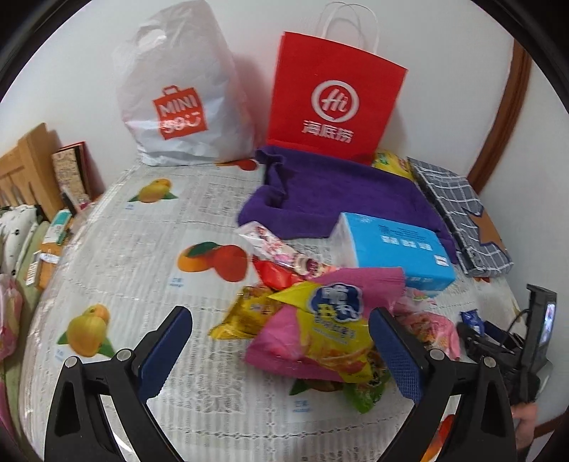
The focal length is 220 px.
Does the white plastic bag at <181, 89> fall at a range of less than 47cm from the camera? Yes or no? yes
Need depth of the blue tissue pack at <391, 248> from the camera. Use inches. 8.4in
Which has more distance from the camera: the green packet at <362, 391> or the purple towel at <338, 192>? the purple towel
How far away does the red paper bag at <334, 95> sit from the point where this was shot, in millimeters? 312mm
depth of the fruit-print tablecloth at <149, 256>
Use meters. 0.225m
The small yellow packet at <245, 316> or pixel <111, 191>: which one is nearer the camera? the small yellow packet at <245, 316>
